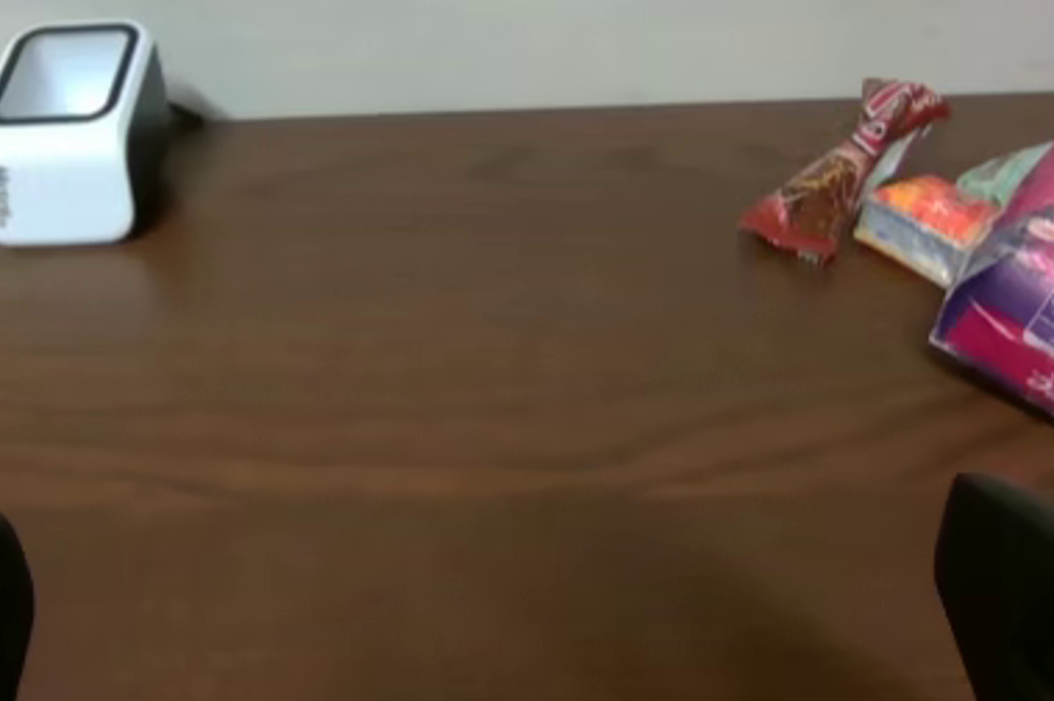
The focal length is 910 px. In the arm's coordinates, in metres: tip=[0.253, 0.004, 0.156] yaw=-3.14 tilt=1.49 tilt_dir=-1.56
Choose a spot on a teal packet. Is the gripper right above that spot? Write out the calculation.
Teal packet: pixel (988, 182)
Going straight down, the gripper lands: below the image
Offset right in the image ≈ 0.254 m
Offset up in the image ≈ 0.340 m
Image right, in the arm's axes = (cos(yaw), sin(yaw)) = (cos(-3.14), sin(-3.14)) = (-1.000, -0.002)
Image up, in the arm's axes = (-sin(yaw), cos(yaw)) = (0.002, -1.000)
Move = offset right * image right + offset up * image up = 0.254 * (-1.000, -0.002) + 0.340 * (0.002, -1.000) = (-0.253, -0.341) m
Goal = tip + move = (0.253, 0.004) + (-0.253, -0.341) = (0.000, -0.337) m
Distance to move = sqrt((-0.253)^2 + (-0.341)^2) = 0.425 m
Lined up (within 0.02 m)? 0.425 >= 0.02, so no
